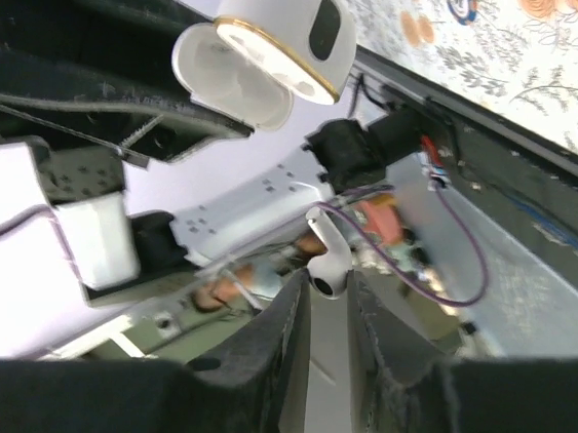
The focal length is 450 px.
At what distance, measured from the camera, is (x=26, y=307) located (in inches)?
37.00

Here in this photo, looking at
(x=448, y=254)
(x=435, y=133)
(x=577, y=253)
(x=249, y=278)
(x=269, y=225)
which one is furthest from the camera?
(x=249, y=278)

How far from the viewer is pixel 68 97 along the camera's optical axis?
0.17 m

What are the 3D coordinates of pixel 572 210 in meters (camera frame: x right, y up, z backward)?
(0.229, 0.005, -0.337)

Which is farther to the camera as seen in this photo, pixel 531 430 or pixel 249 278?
pixel 249 278

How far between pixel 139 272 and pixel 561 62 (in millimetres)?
455

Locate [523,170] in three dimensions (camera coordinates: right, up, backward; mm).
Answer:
(212, 41, -382)

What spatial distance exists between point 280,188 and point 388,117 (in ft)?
0.54

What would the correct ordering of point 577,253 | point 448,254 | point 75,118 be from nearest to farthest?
point 75,118 < point 577,253 < point 448,254

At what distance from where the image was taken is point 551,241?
15.07 inches

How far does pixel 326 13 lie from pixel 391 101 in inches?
19.88

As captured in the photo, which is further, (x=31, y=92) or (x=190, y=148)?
(x=190, y=148)

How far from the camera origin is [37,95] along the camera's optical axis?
0.17 metres

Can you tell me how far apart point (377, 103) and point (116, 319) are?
0.72 meters

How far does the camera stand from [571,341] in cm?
44.6

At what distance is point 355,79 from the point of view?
748 mm

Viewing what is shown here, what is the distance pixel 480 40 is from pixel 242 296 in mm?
757

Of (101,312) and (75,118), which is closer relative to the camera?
(75,118)

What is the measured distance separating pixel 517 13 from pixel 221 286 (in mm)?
819

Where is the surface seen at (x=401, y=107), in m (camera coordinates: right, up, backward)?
(0.147, 0.142, -0.564)

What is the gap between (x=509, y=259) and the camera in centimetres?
50.1

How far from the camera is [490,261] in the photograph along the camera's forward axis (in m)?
0.57

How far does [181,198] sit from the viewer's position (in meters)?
0.89
